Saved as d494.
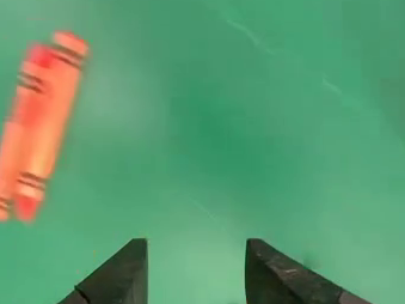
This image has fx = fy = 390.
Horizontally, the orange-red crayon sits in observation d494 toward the left.
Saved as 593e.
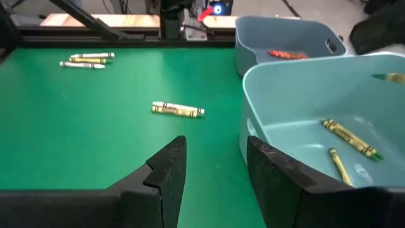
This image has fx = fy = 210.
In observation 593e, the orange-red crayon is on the right.
